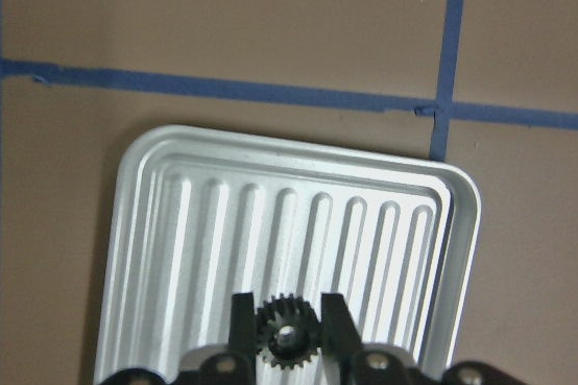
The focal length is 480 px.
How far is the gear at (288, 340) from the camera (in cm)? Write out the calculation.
Real span ≈ 2.2 cm
Opposite edges: (288, 295), (288, 367)
Span in pixels = 367 − 295 = 72 px
Distance from the camera = focal length × real span / span in pixels = 480 × 2.2 / 72 = 14.7 cm
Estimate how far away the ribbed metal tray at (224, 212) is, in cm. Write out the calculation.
Real span ≈ 20.0 cm
Opposite edges: (109, 250), (463, 291)
Span in pixels = √((463 − 109)² + (291 − 250)²) = 356 px
Distance from the camera = focal length × real span / span in pixels = 480 × 20.0 / 356 = 27.0 cm
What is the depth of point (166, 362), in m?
0.261
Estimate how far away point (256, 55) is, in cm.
25.1
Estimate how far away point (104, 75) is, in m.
0.242
